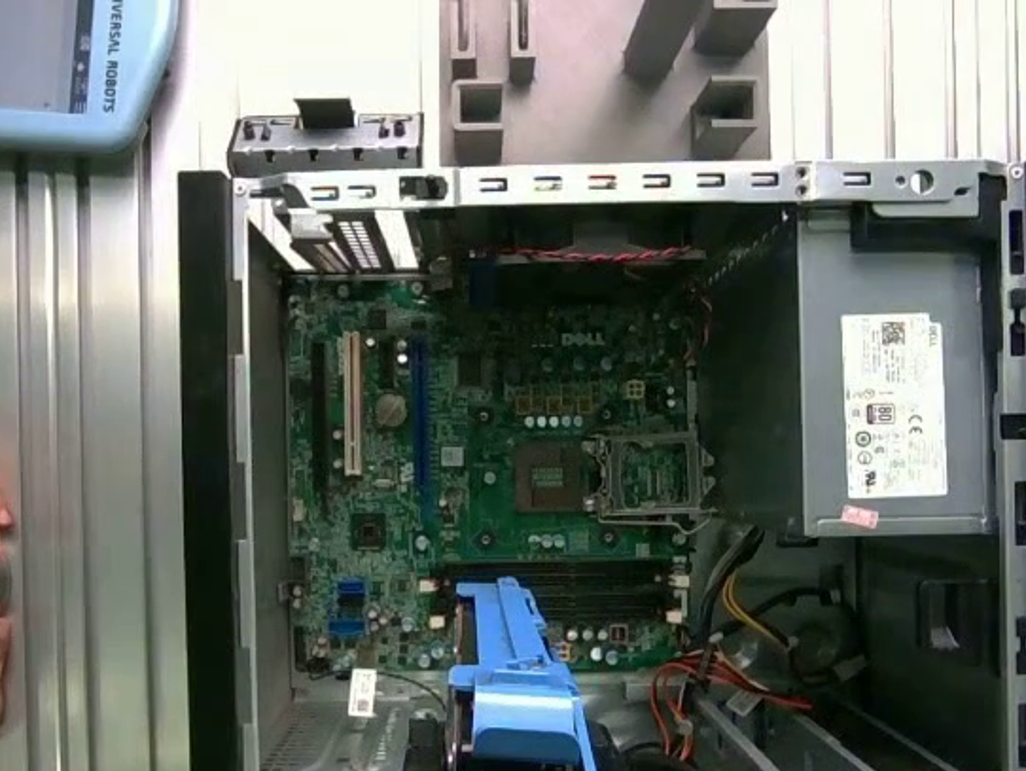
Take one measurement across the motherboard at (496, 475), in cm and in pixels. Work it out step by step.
Real size ≈ 24.6 cm
Opposite edges: (290, 475), (703, 475)
Apparent size = 703 - 290 = 413 px
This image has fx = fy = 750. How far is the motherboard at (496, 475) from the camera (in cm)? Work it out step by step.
Distance = focal length · real size / apparent size = 750 · 24.6 / 413 = 44.7 cm
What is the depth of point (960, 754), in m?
0.351
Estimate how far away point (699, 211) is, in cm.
30.9
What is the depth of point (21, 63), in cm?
44.7
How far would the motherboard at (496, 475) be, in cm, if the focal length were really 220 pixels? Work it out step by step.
Distance = focal length · real size / apparent size = 220 · 24.6 / 413 = 13.1 cm
